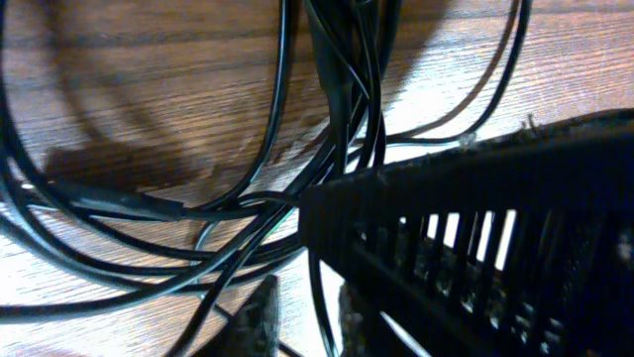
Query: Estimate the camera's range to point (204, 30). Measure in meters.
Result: Approximately 0.089 meters.
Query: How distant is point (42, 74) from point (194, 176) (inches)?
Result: Approximately 1.9 inches.
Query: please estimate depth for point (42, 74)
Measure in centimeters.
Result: Approximately 8.1 centimeters.
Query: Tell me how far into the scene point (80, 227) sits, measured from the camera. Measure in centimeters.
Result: Approximately 10.5 centimeters.
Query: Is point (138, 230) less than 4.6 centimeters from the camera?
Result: No.
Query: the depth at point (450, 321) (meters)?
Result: Approximately 0.061 meters.
